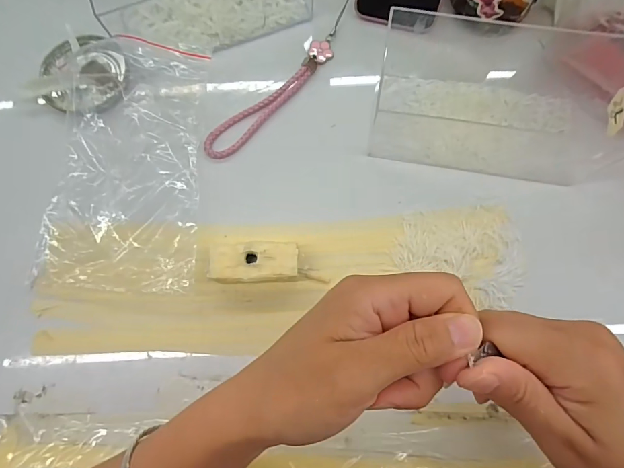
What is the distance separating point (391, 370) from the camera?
0.163m

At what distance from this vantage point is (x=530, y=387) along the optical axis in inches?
6.90

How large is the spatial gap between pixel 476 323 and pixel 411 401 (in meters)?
0.049

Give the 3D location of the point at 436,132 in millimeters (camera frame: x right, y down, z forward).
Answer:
(107, -87, 330)

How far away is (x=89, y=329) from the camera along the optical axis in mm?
296

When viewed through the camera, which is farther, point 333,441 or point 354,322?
point 333,441

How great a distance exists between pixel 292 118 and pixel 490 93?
176 millimetres

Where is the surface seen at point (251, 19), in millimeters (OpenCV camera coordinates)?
(-57, -202, 361)

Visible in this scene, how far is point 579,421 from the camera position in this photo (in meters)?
0.171

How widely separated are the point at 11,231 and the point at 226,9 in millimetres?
306

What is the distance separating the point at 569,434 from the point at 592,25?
0.289 m

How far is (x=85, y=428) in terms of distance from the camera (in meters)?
0.283

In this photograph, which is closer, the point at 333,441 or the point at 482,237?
the point at 333,441

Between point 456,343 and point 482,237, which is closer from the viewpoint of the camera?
point 456,343

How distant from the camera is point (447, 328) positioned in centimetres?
17.3

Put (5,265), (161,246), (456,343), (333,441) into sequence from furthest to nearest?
(5,265), (161,246), (333,441), (456,343)

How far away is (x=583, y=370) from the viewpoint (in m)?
0.173

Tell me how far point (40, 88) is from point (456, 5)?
383mm

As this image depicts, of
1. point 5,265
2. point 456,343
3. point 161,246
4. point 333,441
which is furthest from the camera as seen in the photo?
point 5,265

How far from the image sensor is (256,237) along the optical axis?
31.3 centimetres

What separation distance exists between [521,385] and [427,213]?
6.61 inches

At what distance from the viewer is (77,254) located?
0.303m

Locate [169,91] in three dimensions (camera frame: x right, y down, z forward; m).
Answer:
(-0.129, -0.129, 0.349)
